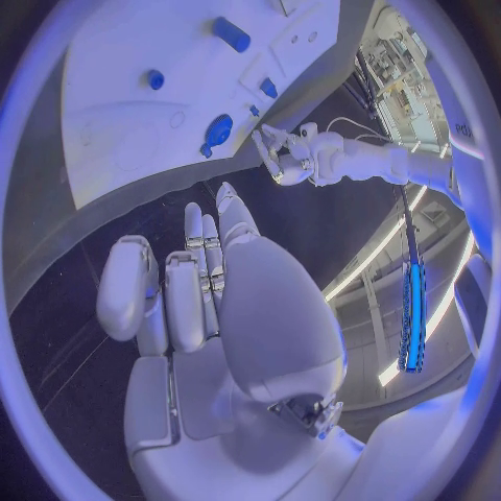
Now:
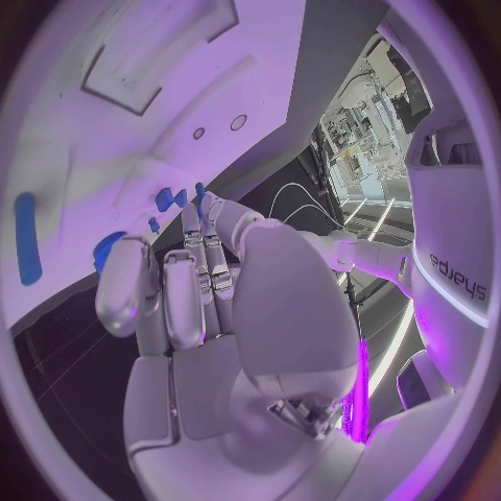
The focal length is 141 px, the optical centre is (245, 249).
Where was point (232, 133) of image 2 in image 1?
[308, 43]
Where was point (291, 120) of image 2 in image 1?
[341, 41]
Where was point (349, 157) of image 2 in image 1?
[396, 91]
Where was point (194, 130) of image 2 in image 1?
[293, 36]
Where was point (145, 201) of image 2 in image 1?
[253, 85]
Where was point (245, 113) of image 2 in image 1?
[317, 30]
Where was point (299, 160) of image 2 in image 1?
[347, 86]
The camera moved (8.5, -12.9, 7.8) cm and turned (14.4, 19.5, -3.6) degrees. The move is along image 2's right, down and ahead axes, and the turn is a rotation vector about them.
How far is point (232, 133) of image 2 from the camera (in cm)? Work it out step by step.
In image 1: (308, 43)
Lens distortion: too large to triangulate
Estimated depth ~ 15.5 cm
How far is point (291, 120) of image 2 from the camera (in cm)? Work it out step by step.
In image 1: (341, 41)
Lens distortion: too large to triangulate
Estimated depth ~ 22.3 cm
